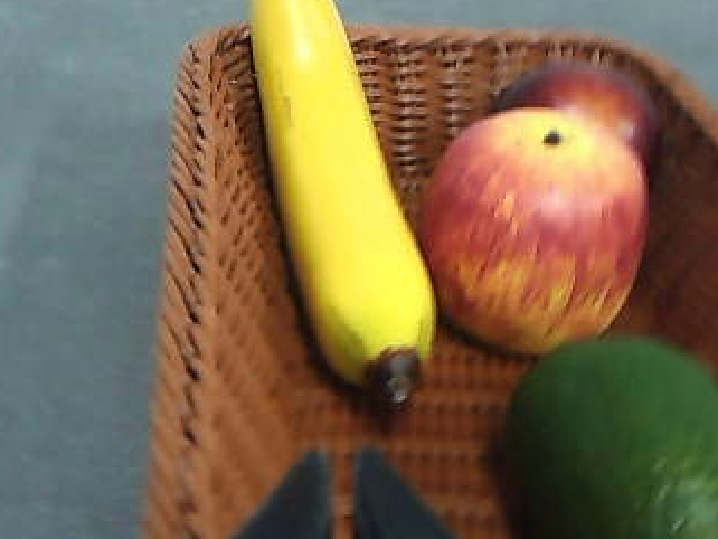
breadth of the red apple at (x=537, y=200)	6.8cm.
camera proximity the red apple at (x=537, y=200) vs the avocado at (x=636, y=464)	The avocado.
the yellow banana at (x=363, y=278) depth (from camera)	28.6cm.
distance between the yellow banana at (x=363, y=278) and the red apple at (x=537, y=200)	5.7cm.
